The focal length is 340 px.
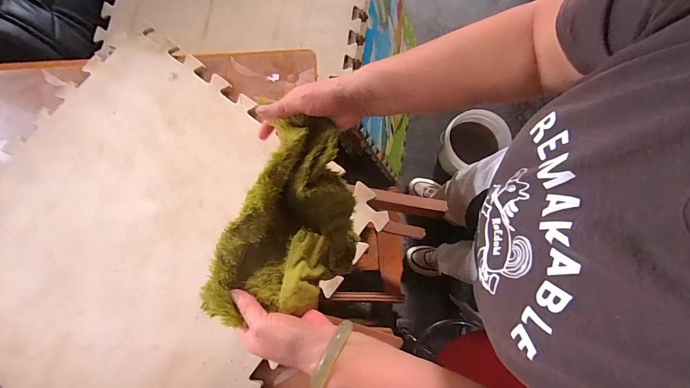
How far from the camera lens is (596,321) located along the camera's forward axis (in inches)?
7.83

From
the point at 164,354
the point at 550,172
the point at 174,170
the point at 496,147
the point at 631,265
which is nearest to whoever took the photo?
the point at 631,265

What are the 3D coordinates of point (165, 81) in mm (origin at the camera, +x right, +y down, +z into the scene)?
(-311, -196, 592)

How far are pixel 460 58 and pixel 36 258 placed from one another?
0.677 m

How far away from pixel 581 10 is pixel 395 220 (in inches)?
35.91

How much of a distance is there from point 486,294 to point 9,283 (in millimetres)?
687

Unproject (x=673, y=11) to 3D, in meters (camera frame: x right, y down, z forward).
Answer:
(0.178, -0.099, 0.185)

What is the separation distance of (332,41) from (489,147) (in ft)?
2.099

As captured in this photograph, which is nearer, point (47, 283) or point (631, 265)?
point (631, 265)

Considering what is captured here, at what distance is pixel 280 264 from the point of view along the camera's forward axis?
39.2 cm

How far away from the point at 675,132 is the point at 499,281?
15.2 cm

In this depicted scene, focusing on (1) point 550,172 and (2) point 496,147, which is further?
(2) point 496,147

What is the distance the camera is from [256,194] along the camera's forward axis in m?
0.370

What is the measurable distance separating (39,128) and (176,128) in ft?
0.782

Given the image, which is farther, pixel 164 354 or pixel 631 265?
pixel 164 354

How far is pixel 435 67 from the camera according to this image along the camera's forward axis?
1.177 ft

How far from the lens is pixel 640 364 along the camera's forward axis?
0.174m

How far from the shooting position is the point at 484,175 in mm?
711

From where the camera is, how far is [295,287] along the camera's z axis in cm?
37.1

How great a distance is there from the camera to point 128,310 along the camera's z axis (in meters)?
0.526

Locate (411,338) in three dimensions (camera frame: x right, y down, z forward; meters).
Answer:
(0.213, 0.460, 1.086)

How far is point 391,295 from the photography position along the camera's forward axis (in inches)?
47.50

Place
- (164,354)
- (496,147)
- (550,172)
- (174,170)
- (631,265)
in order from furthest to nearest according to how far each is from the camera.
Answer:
(496,147) > (174,170) > (164,354) > (550,172) > (631,265)
